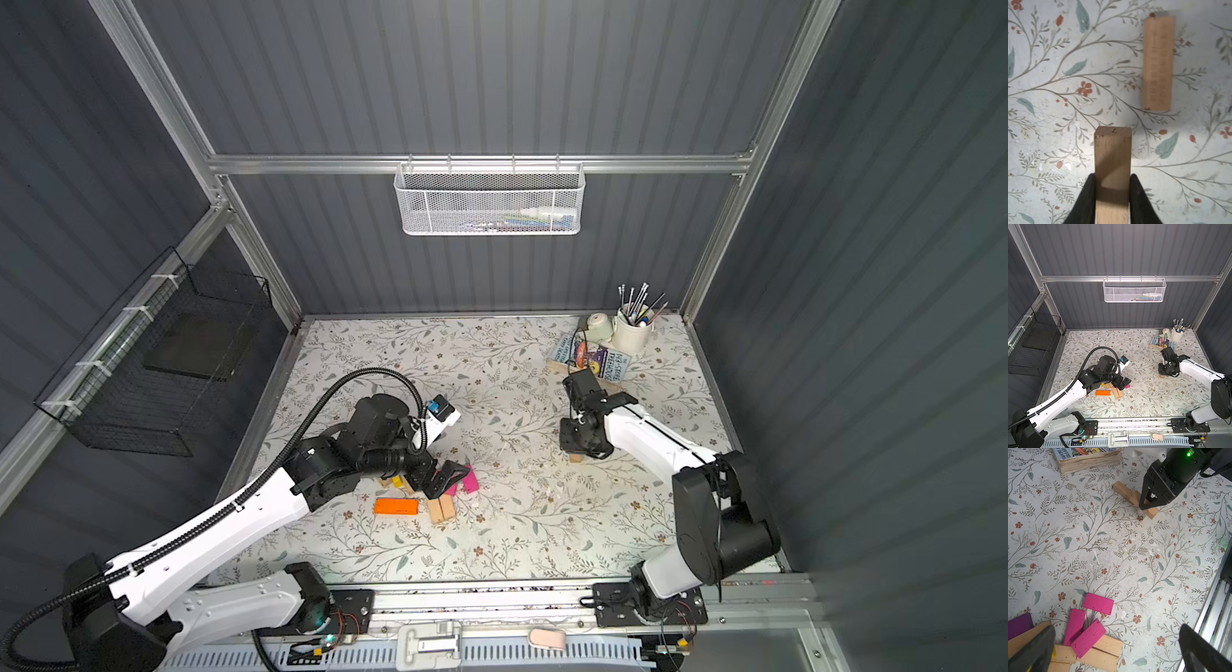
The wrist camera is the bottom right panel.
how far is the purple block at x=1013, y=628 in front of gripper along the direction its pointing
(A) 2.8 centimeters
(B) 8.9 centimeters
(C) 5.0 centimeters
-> B
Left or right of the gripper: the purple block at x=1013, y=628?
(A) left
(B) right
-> A
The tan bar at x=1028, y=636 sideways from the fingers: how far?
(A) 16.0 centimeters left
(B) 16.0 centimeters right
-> A
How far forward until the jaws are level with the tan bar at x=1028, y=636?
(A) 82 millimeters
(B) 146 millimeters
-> A
